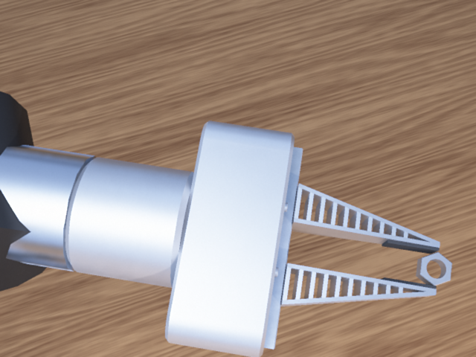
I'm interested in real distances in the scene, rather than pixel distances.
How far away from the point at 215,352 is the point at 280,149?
0.36 meters

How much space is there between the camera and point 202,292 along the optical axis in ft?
0.94

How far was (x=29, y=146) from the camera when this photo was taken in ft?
1.07

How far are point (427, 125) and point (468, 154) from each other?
2.43 inches

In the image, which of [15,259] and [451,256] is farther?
[451,256]

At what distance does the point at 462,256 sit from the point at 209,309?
1.493 feet

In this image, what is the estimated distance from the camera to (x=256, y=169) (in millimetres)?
302

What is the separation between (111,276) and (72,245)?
29 mm

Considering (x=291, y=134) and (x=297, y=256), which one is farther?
(x=297, y=256)

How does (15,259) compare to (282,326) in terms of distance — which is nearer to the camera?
(15,259)

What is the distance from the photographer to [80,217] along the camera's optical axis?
0.954 ft

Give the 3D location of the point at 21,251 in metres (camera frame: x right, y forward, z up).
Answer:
(-0.113, 0.302, -0.038)

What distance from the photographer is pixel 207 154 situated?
0.30m

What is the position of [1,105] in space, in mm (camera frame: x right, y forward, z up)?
(-133, 327, 41)

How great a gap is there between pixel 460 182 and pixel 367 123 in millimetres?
133

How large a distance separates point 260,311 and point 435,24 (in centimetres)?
66.0

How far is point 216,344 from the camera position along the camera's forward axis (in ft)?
0.94

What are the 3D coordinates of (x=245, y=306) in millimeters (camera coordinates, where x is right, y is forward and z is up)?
(3, 284, -63)

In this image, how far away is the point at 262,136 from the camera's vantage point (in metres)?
0.31

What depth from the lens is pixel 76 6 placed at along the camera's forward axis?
83.2cm

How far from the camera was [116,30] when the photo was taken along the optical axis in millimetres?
810

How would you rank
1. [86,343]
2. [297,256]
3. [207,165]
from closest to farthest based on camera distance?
[207,165]
[86,343]
[297,256]

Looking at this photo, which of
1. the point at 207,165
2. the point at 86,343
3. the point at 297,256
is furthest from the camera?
the point at 297,256
